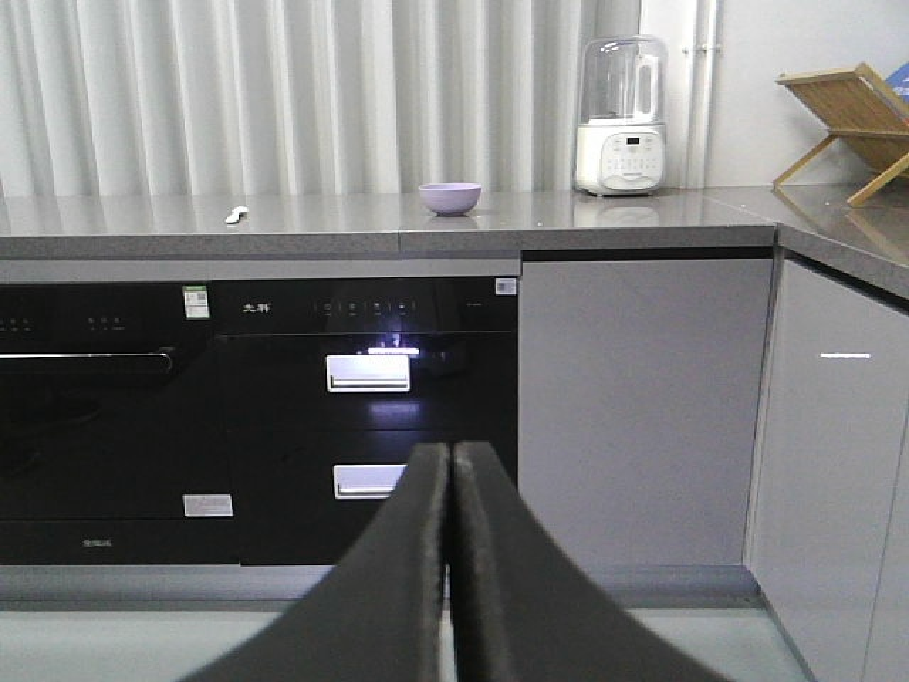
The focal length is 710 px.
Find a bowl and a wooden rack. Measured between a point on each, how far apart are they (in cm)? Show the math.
Bowl: at (450, 199), depth: about 139.9 cm
Wooden rack: at (852, 120), depth: about 156.9 cm
Offset across the image: about 90.5 cm
Depth offset = 156.9 - 139.9 = 17.0 cm
Total distance = sqrt(offset across the image^2 + depth offset^2) = sqrt(90.5^2 + 17.0^2) = 92.1 cm
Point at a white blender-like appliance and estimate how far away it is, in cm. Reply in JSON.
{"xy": [621, 120], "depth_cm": 165.7}
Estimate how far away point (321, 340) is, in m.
1.346
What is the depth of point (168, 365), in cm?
134.5
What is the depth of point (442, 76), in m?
1.800
